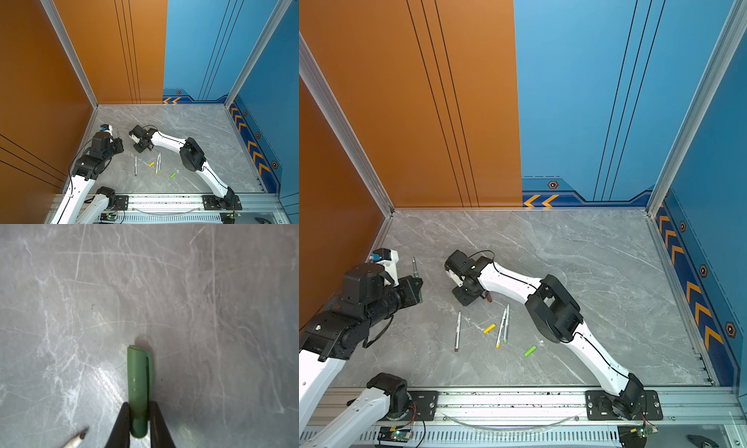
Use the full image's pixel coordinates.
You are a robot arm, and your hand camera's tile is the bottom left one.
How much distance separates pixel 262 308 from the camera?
9.0 cm

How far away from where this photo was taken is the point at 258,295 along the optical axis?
0.09 meters

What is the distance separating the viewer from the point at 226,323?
0.09m

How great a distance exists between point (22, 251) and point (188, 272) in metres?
0.13

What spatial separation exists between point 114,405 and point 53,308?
87 millimetres

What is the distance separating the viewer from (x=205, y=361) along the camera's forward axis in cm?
9.4

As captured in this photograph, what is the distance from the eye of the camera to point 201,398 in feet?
0.32

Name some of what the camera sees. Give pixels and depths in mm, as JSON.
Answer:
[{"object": "green pen cap", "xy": [139, 378], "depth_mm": 87}]

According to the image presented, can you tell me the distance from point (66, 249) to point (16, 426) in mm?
150

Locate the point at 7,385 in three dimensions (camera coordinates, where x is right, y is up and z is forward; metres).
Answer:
(-0.127, -0.041, 0.108)

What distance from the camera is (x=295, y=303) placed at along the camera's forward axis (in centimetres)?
8.8

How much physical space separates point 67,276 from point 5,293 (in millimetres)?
59

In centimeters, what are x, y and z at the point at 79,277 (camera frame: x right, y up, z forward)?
(-5.4, 4.3, 9.7)

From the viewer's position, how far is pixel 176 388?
0.318 feet

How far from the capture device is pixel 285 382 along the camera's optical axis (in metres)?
0.09
